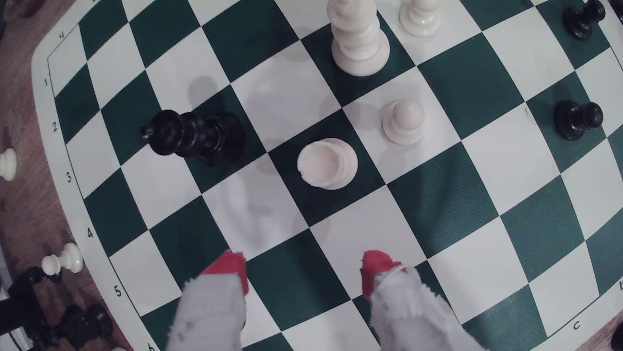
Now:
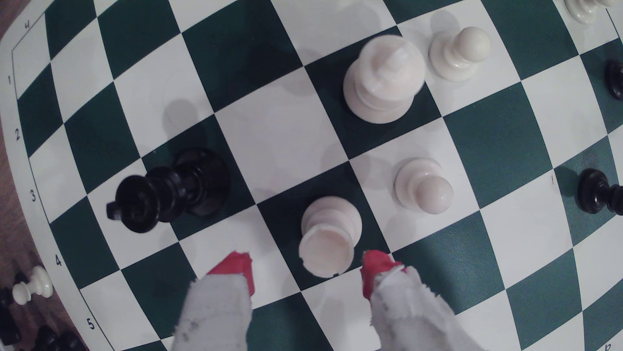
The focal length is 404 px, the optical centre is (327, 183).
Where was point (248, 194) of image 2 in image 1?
[260, 145]
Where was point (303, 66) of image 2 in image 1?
[299, 40]
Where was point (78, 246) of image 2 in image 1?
[110, 216]
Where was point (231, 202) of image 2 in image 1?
[246, 153]
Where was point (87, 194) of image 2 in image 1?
[120, 166]
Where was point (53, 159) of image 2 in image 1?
[89, 141]
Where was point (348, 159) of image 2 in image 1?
[341, 107]
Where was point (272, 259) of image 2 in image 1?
[283, 200]
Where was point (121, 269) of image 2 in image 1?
[149, 229]
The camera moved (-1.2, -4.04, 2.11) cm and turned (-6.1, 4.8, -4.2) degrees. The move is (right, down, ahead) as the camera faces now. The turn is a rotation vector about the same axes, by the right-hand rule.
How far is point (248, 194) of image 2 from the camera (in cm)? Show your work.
In image 1: (260, 145)
Lens distortion: small
Without the rotation = (260, 145) rotated by (6.1, -4.8, 4.2) degrees = (228, 94)
Disparity in y = 94 − 194 = -100 px
Pixels from centre = 94 − 183 = -89 px
Depth = (focal length × move down − pixels from centre × move ahead) / disparity = (404 × (-4.04) − (-89) × 2.11) / (-100) = (-1632.16 − (-187.79)) / (-100) = -1444.37 / (-100) = 14.4 cm
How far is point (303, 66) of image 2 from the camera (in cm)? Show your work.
In image 1: (299, 40)
Lens distortion: too large to triangulate
Depth ≈ 13.5 cm
